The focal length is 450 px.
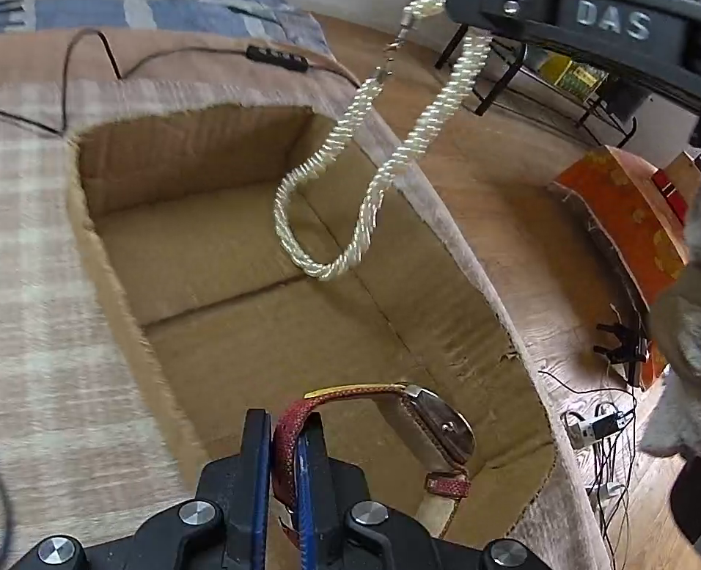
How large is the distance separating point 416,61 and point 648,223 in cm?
107.1

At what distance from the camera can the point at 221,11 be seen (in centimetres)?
50.2

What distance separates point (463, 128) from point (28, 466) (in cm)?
155.5

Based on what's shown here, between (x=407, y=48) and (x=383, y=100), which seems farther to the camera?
(x=407, y=48)

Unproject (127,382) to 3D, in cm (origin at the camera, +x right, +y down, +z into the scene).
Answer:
(-10.4, 4.6, 19.0)

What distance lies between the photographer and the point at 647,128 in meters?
2.350

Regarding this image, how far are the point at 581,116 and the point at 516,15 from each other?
3.099 meters

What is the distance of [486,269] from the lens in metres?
1.025

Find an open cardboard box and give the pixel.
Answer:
(133, 302)

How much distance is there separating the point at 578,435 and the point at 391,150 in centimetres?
76.4

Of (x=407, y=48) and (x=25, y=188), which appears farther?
(x=407, y=48)

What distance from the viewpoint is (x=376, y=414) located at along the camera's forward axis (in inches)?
9.47

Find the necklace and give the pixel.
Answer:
[355,176]

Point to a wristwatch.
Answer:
(428, 433)

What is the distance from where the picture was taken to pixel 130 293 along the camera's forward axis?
8.26 inches

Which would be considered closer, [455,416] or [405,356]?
[455,416]

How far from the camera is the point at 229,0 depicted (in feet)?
1.807

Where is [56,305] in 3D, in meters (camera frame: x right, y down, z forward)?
(-0.146, 0.009, 0.191)

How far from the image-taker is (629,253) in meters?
1.318

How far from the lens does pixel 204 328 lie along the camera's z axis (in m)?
0.222
